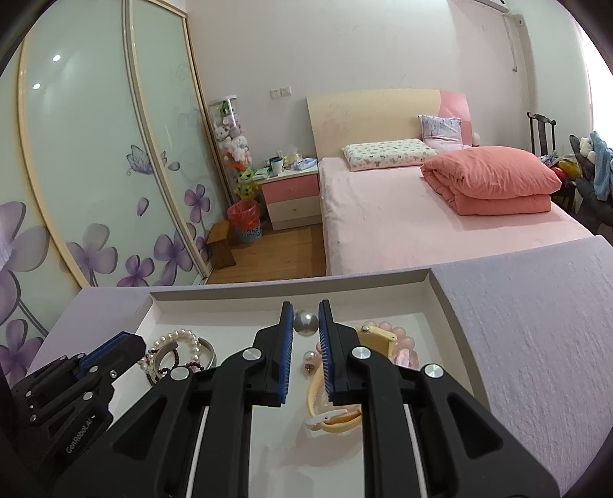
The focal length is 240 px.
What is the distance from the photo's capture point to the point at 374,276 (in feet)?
0.708

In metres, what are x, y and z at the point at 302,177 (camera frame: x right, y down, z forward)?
(-0.028, -0.526, 1.699)

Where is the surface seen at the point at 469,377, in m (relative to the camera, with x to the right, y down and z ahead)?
(0.114, 0.090, 0.118)

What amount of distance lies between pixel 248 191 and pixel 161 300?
69.35 inches

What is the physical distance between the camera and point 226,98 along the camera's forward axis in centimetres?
153.2

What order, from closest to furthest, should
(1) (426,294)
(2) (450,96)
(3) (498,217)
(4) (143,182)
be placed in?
1. (1) (426,294)
2. (3) (498,217)
3. (4) (143,182)
4. (2) (450,96)

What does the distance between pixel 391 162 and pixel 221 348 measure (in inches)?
61.63

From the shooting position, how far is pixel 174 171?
4.271 ft

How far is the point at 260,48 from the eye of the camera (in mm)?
1416

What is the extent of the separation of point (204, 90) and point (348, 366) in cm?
228.9

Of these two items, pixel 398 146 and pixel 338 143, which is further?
pixel 338 143

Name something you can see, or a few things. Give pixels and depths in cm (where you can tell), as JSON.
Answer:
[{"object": "flower-printed glass wardrobe", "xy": [96, 172]}, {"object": "silver bead", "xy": [305, 323], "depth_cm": 11.3}, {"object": "pink bed", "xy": [402, 226], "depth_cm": 89.1}, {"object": "shallow white cardboard tray", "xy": [441, 285], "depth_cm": 18.4}, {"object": "lilac-covered table", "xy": [536, 326]}]

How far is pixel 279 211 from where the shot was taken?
185.9cm

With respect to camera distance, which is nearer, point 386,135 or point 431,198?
point 431,198

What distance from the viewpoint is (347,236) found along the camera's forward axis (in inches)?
35.62

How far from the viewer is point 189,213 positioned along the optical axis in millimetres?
1466

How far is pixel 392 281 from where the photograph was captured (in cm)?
21.5

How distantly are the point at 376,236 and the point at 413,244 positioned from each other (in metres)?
0.151
